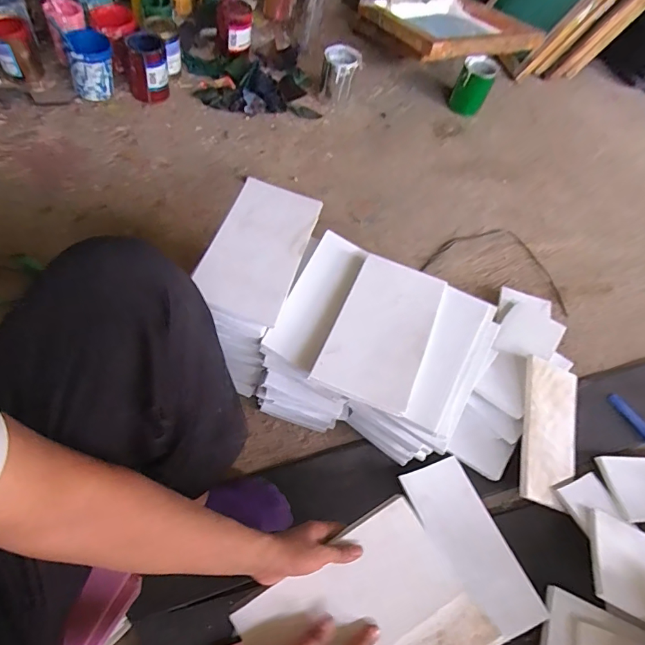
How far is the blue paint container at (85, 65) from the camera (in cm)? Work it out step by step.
Edge pixels: (84, 28), (100, 102)
Physical span ≈ 21.3 cm
Span in the image = √((100 − 84)² + (102 − 28)²) = 76 px
Focal length ≈ 430 px
Distance from the camera = focal length × physical span ÷ span in the image = 430 × 21.3 ÷ 76 = 120.5 cm
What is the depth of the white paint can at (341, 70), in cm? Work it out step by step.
Edge pixels: (343, 44), (336, 103)
Physical span ≈ 18.2 cm
Span in the image = √((343 − 336)² + (103 − 44)²) = 59 px
Distance from the camera = focal length × physical span ÷ span in the image = 430 × 18.2 ÷ 59 = 132.6 cm
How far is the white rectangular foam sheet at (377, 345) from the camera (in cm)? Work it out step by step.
Edge pixels: (408, 267), (356, 401)
Physical span ≈ 22.1 cm
Span in the image = √((408 − 356)² + (401 − 267)²) = 144 px
Distance from the camera = focal length × physical span ÷ span in the image = 430 × 22.1 ÷ 144 = 66.0 cm
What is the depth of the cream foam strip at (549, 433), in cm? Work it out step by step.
Edge pixels: (552, 364), (545, 506)
Physical span ≈ 27.4 cm
Span in the image = √((552 − 545)² + (506 − 364)²) = 142 px
Distance from the camera = focal length × physical span ÷ span in the image = 430 × 27.4 ÷ 142 = 83.0 cm
